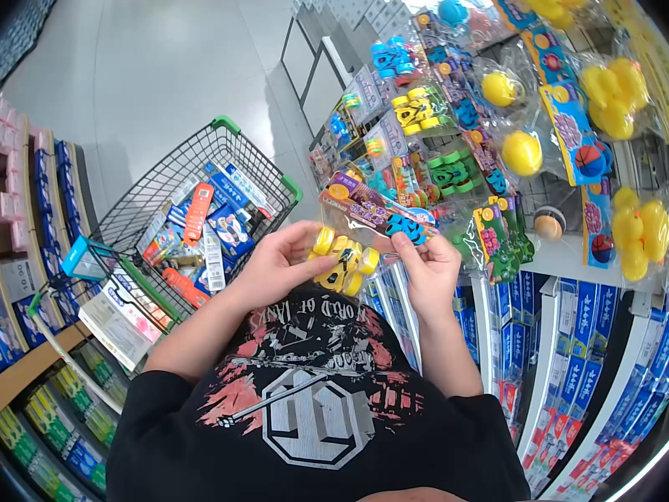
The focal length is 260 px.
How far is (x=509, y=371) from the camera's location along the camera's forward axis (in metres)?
0.612

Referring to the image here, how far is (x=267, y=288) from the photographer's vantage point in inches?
11.74

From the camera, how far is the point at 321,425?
19.8 cm

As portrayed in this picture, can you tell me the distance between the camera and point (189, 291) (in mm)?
917

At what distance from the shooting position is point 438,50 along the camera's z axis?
31.2cm

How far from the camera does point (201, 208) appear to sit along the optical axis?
82.2 cm

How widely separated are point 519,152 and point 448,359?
0.293 metres

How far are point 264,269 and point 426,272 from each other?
7.50 inches

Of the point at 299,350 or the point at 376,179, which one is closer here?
the point at 299,350

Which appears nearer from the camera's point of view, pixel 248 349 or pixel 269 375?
pixel 269 375

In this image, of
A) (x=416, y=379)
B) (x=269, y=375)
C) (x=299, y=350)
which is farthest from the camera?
(x=299, y=350)

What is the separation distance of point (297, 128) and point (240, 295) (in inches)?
54.46

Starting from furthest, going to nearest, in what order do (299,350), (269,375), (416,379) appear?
(299,350) > (416,379) > (269,375)

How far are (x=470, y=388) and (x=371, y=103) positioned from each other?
596mm

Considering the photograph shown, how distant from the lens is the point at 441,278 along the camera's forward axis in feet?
0.928

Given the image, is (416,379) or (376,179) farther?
(376,179)

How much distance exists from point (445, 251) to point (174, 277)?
98.4cm

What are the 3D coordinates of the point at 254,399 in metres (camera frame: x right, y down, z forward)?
(-0.076, 0.140, 0.205)

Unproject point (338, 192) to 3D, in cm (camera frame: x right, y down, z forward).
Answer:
(0.4, -6.0, 25.8)

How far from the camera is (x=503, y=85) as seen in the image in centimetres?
23.2

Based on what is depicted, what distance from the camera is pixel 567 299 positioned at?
0.339m

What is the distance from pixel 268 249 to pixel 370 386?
0.643ft

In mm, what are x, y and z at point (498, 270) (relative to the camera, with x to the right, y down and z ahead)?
(271, 32, 363)
